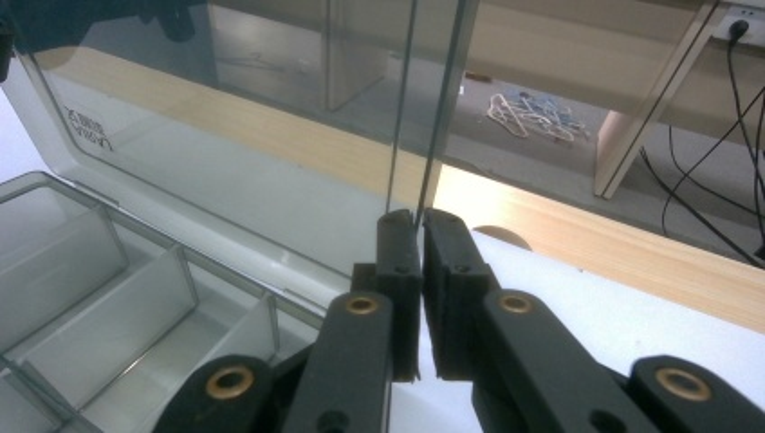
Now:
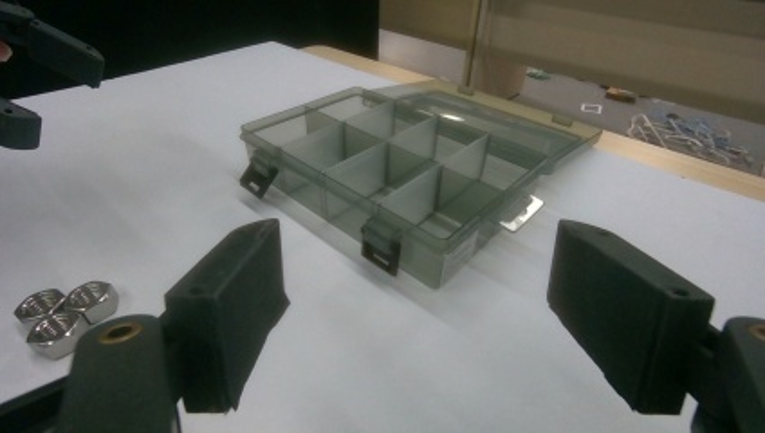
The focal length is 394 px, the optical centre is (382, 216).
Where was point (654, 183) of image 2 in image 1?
[547, 292]
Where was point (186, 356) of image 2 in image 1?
on the gripper
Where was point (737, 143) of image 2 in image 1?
[576, 119]
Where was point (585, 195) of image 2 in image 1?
hidden
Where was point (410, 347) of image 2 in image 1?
out of view
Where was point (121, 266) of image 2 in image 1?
out of view
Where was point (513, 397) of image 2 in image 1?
out of view
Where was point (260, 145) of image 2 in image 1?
out of view
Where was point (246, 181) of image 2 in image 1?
out of view
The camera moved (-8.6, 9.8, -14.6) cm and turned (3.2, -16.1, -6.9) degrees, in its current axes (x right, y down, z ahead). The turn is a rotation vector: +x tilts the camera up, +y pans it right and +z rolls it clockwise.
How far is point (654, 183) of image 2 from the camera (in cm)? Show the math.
Match in image 1: (547, 292)
Lens distortion: small
Without the rotation = (547, 292) rotated by (-3.2, 16.1, 6.9) degrees = (688, 362)
Parallax in y = 362 - 183 = 179 px
Pixels from centre = 362 - 216 = 146 px
Depth = (focal length × move down - pixels from centre × move ahead) / parallax = (394 × 9.8 - 146 × (-14.6)) / 179 = (3861.2 - (-2131.6)) / 179 = 5992.8 / 179 = 33.5 cm
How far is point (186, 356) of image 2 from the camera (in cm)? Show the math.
Match in image 1: it moves with the camera, so can't triangulate
Depth by eye ≈ 6.5 cm
